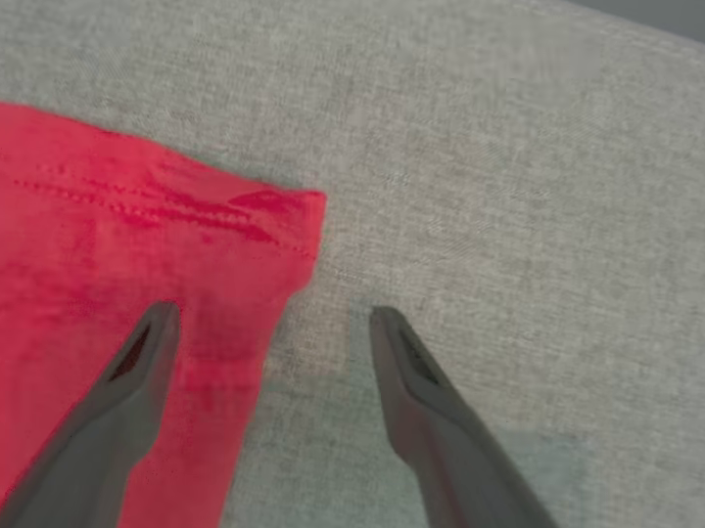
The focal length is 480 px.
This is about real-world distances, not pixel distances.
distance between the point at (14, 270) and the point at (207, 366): 0.056 metres
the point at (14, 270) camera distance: 0.110 metres
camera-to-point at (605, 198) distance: 0.156 metres
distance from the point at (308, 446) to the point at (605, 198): 0.111 metres
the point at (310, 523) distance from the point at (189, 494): 0.032 metres
